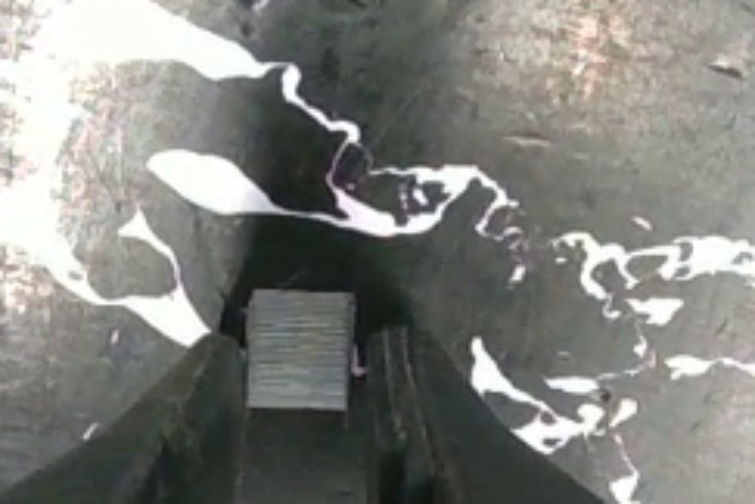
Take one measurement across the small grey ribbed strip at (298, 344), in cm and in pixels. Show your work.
Real size: about 1.5 cm
Edges: (295, 408), (301, 289)
Size in the image = sqrt((301 - 295)^2 + (408 - 289)^2) = 119 px
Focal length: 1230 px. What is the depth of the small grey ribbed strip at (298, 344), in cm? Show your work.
Distance = focal length * real size / size in the image = 1230 * 1.5 / 119 = 15.5 cm
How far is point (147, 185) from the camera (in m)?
0.148
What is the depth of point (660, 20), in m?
0.143
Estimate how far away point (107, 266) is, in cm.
15.0
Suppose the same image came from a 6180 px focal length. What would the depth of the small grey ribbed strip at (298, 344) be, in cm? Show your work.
Distance = focal length * real size / size in the image = 6180 * 1.5 / 119 = 77.9 cm
